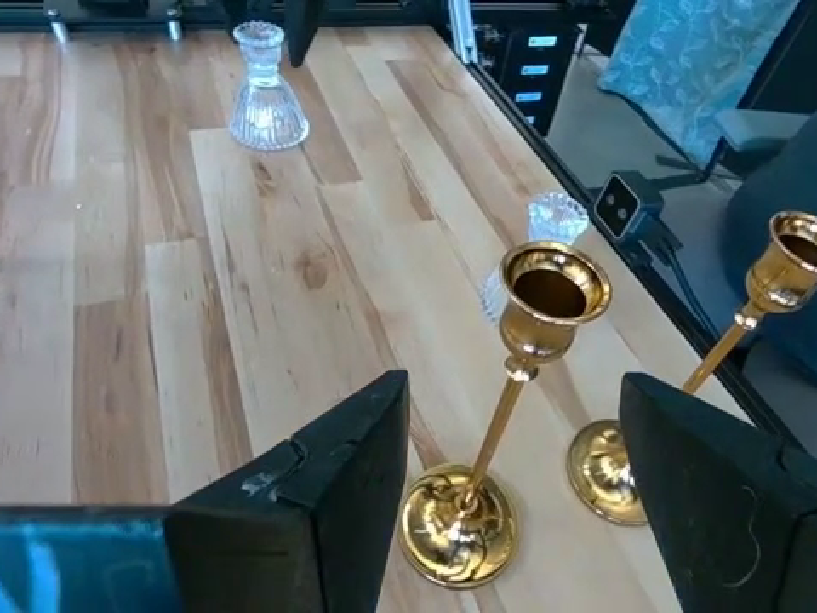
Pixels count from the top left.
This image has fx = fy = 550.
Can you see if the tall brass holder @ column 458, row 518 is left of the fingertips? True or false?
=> true
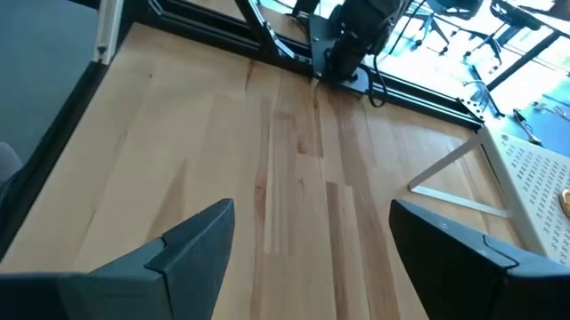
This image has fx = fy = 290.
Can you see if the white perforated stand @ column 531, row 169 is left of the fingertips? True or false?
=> false
